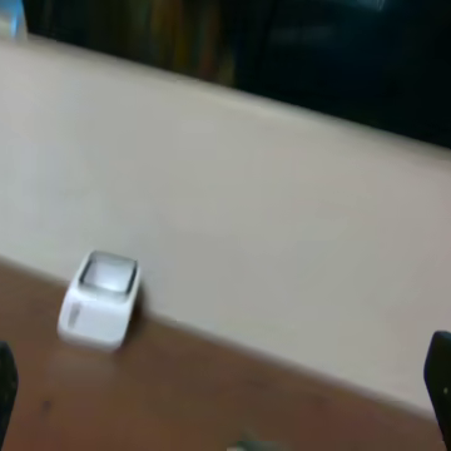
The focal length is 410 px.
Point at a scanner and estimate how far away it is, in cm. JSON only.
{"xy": [103, 298], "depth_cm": 53.4}
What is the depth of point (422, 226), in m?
0.566
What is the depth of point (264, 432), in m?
0.467
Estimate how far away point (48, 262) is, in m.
0.694
